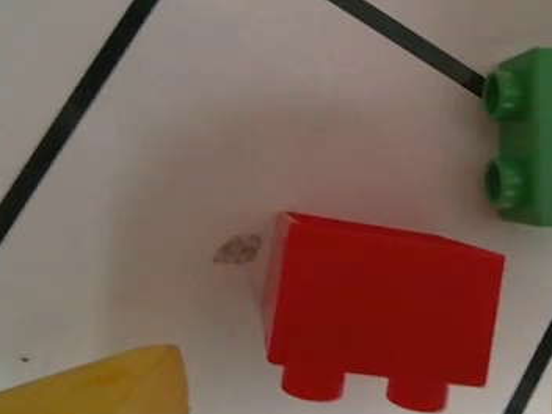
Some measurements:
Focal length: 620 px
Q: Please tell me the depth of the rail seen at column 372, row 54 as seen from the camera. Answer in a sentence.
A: This photo doesn't show any rail.
